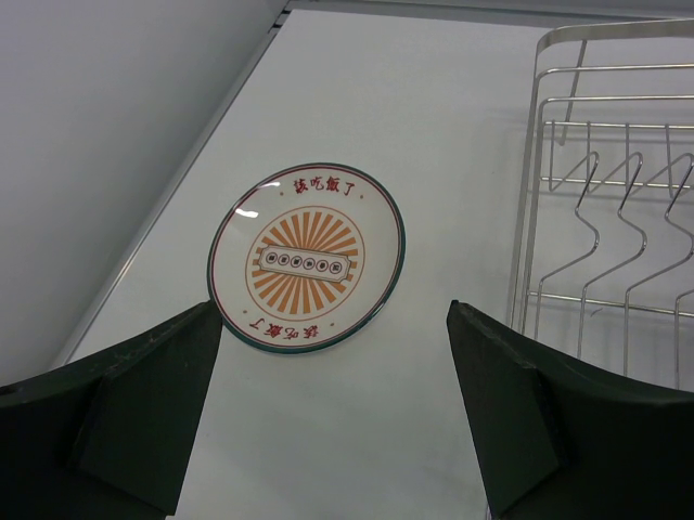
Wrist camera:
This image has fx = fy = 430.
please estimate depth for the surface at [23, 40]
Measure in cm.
roughly 42.2 centimetres

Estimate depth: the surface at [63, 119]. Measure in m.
roughly 0.475 metres

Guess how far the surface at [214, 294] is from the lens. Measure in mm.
roughly 409 millimetres

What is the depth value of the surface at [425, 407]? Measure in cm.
roughly 34.0 centimetres

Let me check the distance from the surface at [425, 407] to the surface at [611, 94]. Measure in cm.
roughly 35.6 centimetres

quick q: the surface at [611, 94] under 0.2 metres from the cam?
no

